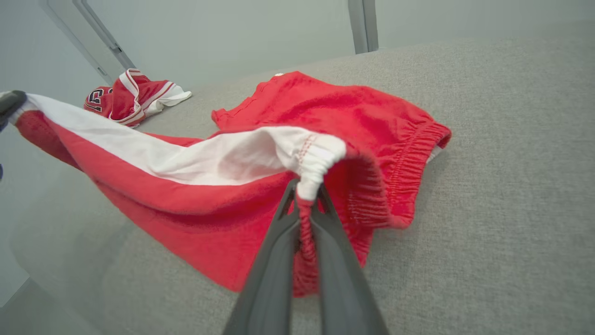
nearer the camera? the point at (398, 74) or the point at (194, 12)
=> For the point at (398, 74) versus the point at (194, 12), closer to the camera is the point at (398, 74).
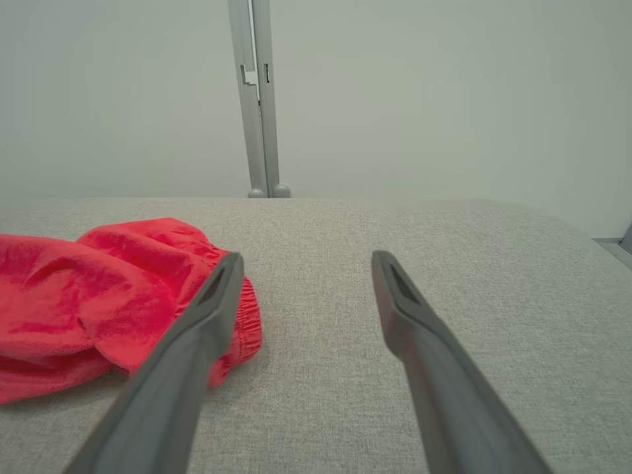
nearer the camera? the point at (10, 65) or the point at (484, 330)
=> For the point at (10, 65) versus the point at (484, 330), closer to the camera is the point at (484, 330).
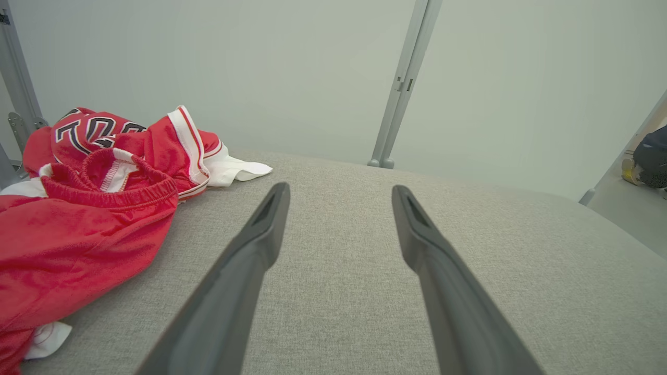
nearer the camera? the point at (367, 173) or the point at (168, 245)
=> For the point at (367, 173) versus the point at (168, 245), closer to the camera is the point at (168, 245).
